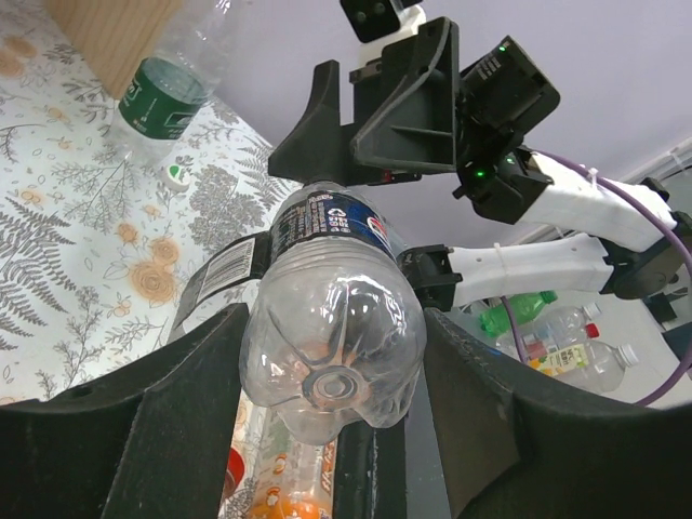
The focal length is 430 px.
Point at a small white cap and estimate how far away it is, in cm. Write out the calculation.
Position in the image: (176, 178)
Edge pixels: (164, 165), (186, 191)
Span in pixels = √((186 - 164)² + (191 - 165)²) = 34 px
True span ≈ 3.6 cm
Depth = focal length · true span / span in pixels = 430 · 3.6 / 34 = 45.5 cm
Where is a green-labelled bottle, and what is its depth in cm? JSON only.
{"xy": [527, 305], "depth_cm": 87.2}
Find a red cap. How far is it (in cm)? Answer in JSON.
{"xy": [591, 330], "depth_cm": 93.4}
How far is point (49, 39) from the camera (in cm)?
47.2
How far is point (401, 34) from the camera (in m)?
0.320
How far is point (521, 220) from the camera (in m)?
0.416
